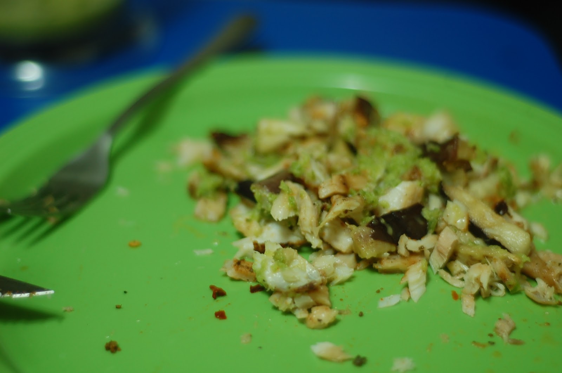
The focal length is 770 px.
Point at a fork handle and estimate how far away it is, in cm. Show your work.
Position in the image: (190, 64)
Opposite edges: (106, 131), (253, 17)
Size in pixels = sqrt((253 - 106)^2 + (131 - 17)^2) = 186 px
Actual size: about 9.0 cm
Depth = focal length * actual size / size in pixels = 770 * 9.0 / 186 = 37.3 cm
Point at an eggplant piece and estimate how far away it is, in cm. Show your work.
Position in the image: (265, 184)
Opposite edges: (235, 192), (296, 177)
Size in pixels = sqrt((296 - 235)^2 + (192 - 177)^2) = 63 px
Actual size: about 2.3 cm
Depth = focal length * actual size / size in pixels = 770 * 2.3 / 63 = 28.1 cm
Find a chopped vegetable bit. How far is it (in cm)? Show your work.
Position in the image: (330, 351)
Opposite edges: (310, 346), (352, 358)
Size in pixels = sqrt((352 - 310)^2 + (358 - 346)^2) = 44 px
Actual size: about 1.4 cm
Depth = focal length * actual size / size in pixels = 770 * 1.4 / 44 = 24.5 cm
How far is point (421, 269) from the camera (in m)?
0.260
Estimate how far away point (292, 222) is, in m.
0.274
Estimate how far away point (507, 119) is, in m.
0.332
